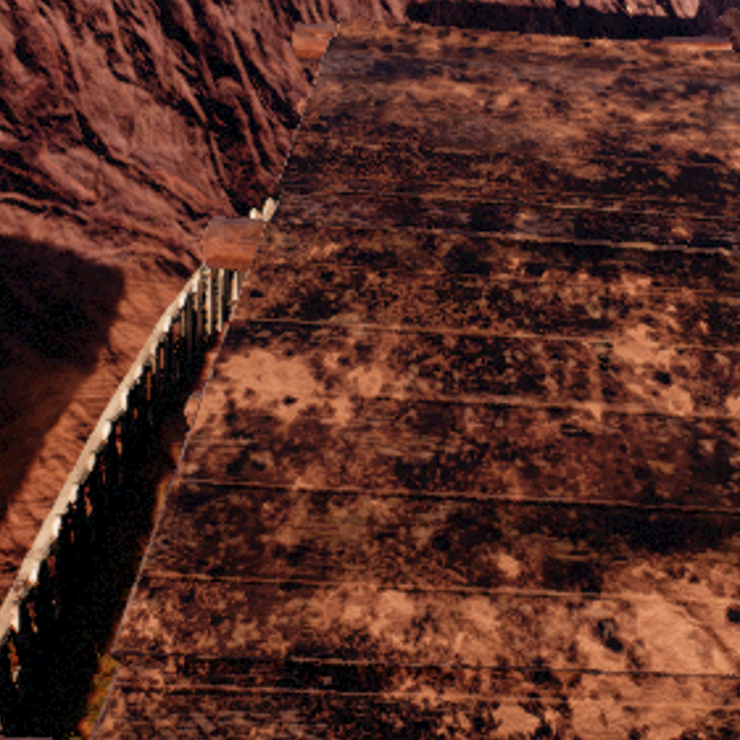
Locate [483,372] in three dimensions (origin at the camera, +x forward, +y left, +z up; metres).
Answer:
(2.96, -0.40, 0.01)

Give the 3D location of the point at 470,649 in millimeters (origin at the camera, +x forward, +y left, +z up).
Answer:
(2340, -276, -688)

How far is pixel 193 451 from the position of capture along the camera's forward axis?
2.77m

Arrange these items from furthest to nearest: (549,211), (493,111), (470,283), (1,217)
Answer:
(1,217) > (493,111) > (549,211) > (470,283)

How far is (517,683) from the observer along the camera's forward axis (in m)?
2.30

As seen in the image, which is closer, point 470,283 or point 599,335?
point 599,335

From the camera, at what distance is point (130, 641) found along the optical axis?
94.4 inches

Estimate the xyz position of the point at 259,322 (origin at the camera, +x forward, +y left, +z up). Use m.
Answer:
(3.14, 0.38, 0.19)

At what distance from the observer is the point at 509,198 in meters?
3.64

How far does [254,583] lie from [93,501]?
4.04 m

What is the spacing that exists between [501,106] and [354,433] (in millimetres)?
2192

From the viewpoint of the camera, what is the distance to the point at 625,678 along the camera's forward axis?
7.52 feet

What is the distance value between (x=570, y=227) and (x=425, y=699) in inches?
78.0

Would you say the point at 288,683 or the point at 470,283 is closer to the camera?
the point at 288,683

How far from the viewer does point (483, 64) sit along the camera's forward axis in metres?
4.49

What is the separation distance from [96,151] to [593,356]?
22.8ft

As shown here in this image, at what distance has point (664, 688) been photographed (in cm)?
227

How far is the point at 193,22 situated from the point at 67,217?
8.02ft

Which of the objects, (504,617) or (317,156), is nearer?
(504,617)

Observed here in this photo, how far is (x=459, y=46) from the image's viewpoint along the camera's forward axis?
467 cm

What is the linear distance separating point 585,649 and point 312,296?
156 centimetres

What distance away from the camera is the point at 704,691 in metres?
2.26

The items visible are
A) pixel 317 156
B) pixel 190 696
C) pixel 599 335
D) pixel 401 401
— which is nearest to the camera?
pixel 190 696
